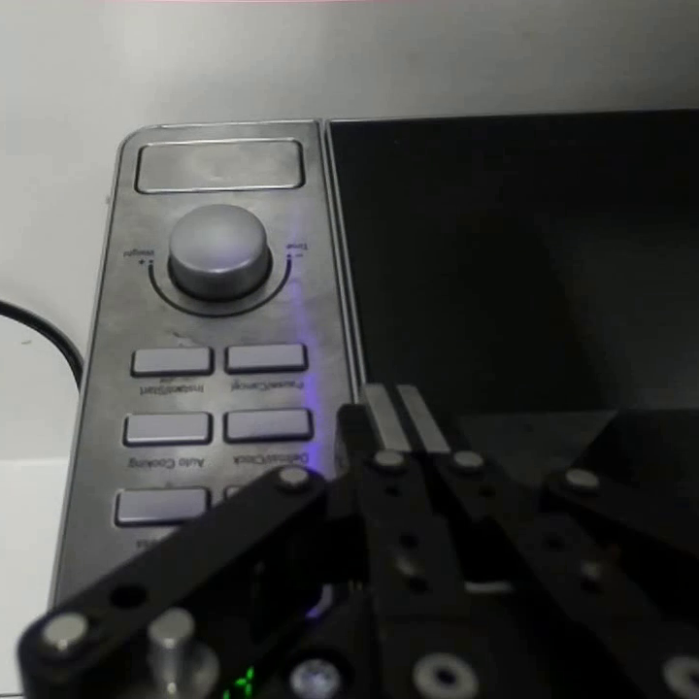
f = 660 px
**How wide do my fingers need to spread to hold the round knob at <219, 253>?**
1.2 inches, roughly.

**From the camera, how far is the round knob at <219, 253>?**
Estimated at 7.9 inches.

**What is the true 3D distance from the round knob at <219, 253> to the button at <254, 425>?**
Looks like 2.2 inches.

